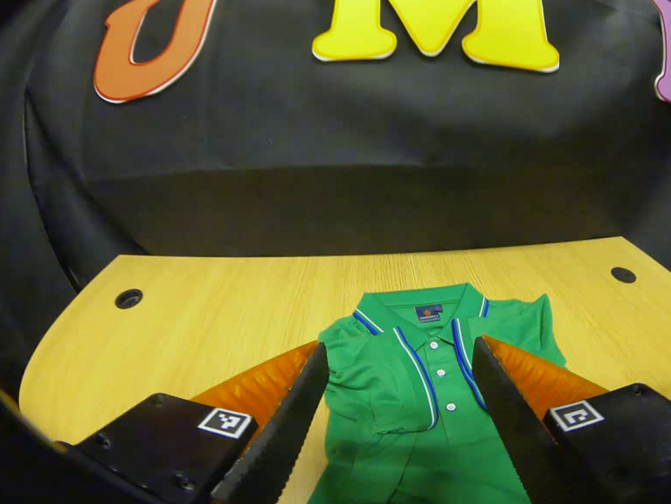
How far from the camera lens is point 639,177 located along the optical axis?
0.837 feet

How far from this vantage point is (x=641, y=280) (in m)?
0.267

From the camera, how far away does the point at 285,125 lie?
32.0 cm

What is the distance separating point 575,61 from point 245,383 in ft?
1.760

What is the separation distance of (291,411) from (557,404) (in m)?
0.100

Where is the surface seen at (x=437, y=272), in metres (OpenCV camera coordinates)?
(0.151, 0.036, 0.393)

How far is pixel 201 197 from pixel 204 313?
0.194 metres

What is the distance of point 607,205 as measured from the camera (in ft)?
1.024

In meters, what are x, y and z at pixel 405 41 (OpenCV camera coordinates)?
(0.062, -0.293, 0.241)

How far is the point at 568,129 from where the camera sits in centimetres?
25.8

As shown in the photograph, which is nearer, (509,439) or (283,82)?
(509,439)

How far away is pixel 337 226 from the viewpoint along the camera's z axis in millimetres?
406

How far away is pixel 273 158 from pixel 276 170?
0.020 meters

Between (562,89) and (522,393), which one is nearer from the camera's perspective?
(522,393)

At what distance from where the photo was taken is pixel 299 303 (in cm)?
37.9

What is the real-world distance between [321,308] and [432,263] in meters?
0.188

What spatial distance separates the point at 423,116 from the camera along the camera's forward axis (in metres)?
0.297

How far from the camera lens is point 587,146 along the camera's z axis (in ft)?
0.864

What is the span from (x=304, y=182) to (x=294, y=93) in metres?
0.137

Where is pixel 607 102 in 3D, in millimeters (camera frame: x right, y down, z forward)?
(392, -269, 208)

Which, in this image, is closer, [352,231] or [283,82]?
[283,82]
